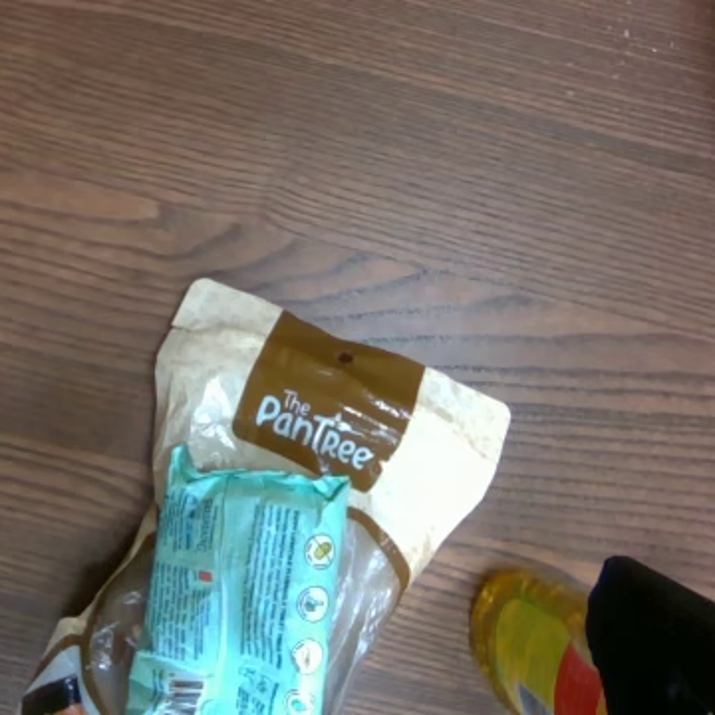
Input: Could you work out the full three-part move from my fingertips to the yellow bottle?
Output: right 110 mm, down 141 mm, forward 126 mm
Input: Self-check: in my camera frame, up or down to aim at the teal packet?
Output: down
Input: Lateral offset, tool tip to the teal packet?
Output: left 10 mm
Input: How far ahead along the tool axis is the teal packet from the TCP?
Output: 106 mm
